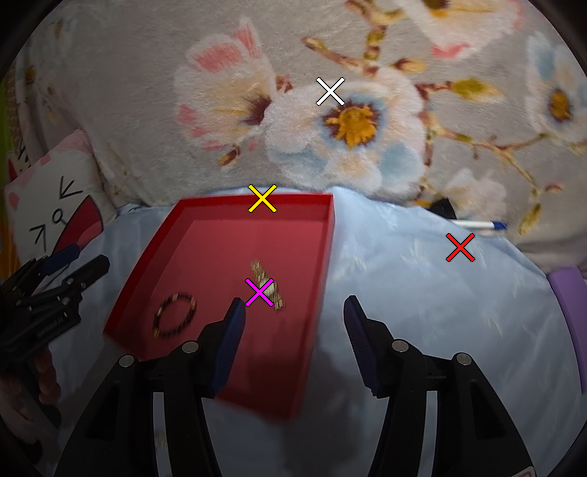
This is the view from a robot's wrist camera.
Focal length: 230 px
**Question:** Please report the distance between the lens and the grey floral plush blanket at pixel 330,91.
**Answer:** 8.4 inches

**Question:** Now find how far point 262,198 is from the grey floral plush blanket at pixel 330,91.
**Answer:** 6.4 inches

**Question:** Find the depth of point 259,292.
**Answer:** 10.0 inches

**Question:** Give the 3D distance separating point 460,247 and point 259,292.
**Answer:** 10.2 inches

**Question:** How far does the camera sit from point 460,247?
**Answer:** 9.4 inches

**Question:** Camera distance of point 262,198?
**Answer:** 11.6 inches

